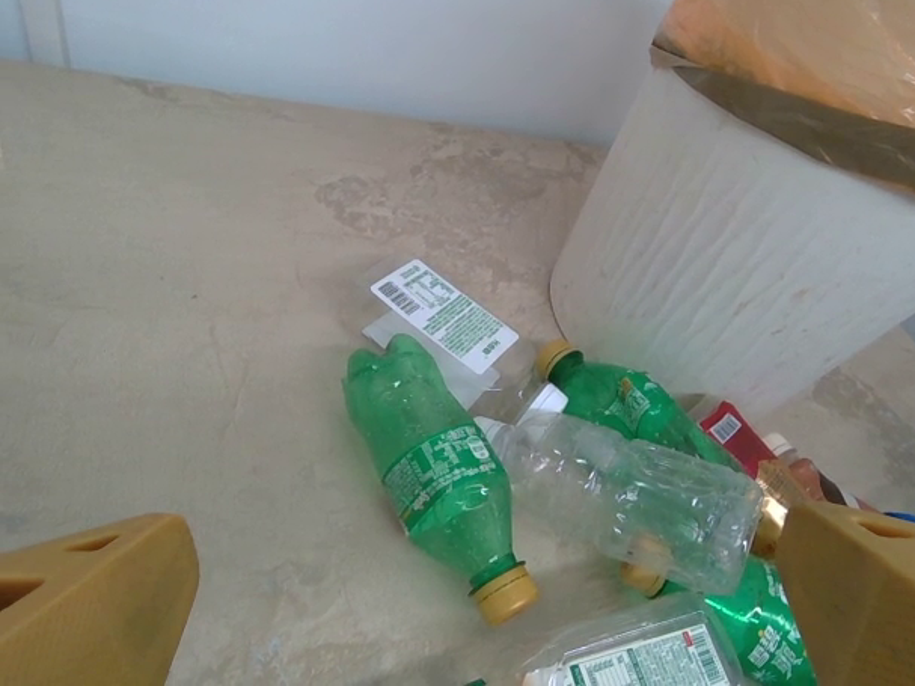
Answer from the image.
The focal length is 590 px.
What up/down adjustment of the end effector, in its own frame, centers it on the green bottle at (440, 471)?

Down: 0.122m.

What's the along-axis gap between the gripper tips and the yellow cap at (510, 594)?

~0.123m.

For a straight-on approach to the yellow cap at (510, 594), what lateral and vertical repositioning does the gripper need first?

Right: 0.014m, down: 0.167m.

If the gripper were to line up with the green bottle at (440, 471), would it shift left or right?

Left.

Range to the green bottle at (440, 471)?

~0.290m.

